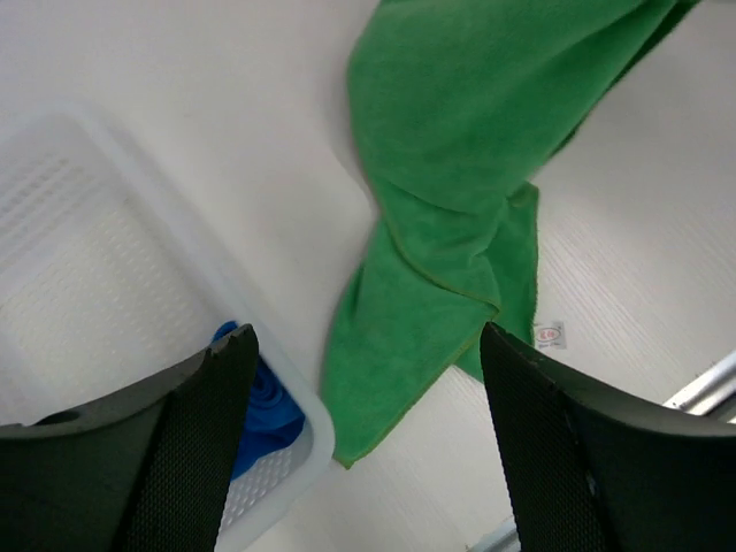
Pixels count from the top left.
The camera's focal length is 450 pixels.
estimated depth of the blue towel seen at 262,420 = 33.1cm.
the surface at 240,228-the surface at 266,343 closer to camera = The surface at 266,343.
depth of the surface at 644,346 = 38.8cm.
